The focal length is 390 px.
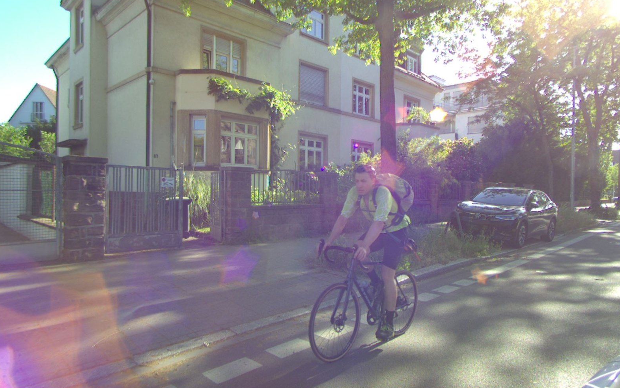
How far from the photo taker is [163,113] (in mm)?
13013

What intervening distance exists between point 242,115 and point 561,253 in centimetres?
1027

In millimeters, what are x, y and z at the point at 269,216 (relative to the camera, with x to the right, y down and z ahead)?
(-1036, 564, 9947)

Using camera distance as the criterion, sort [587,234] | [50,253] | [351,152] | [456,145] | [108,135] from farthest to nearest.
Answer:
[456,145]
[351,152]
[108,135]
[587,234]
[50,253]

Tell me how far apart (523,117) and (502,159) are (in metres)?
4.60

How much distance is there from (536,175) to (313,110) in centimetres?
1784

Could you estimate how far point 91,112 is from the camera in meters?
15.2

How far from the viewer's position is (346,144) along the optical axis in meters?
20.4

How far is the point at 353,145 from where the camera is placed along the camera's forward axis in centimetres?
2103

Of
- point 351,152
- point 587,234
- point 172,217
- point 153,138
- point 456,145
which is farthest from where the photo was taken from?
point 456,145

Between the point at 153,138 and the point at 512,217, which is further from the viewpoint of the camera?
the point at 153,138

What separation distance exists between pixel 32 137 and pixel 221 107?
87.4ft

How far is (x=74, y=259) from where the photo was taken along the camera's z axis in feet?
21.7

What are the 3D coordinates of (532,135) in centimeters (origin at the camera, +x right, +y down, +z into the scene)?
(1538, -395, 2829)

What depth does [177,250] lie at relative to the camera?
7910 millimetres

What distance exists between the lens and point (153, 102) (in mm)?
12757

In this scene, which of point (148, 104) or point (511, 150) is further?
point (511, 150)

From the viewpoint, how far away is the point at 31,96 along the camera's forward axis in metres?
50.5

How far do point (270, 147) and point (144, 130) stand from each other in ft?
16.2

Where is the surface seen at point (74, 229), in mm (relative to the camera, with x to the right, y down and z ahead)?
(-4129, 593, 6602)

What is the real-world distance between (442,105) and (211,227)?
3808 cm

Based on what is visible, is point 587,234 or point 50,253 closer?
point 50,253

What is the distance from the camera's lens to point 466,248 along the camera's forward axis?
917 cm
